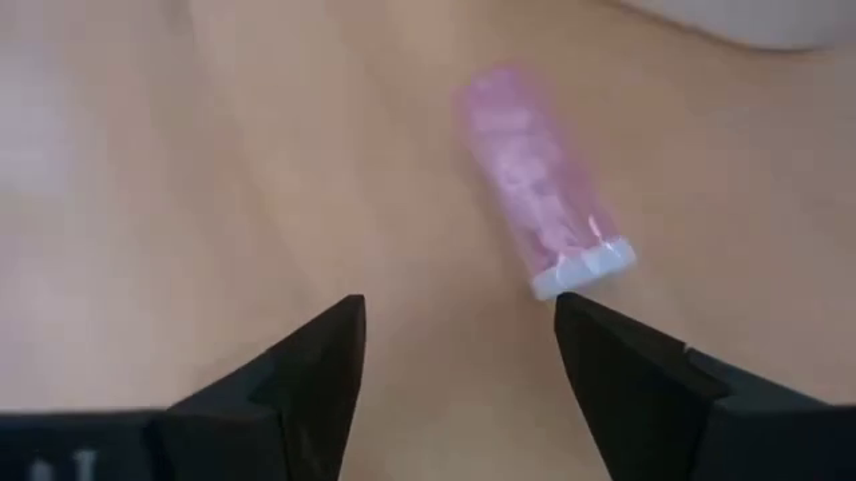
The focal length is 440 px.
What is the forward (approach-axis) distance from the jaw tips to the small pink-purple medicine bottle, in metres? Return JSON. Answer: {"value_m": 0.033}
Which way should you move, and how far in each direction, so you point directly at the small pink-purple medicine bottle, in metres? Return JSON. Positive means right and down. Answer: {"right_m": 0.025, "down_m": -0.021}
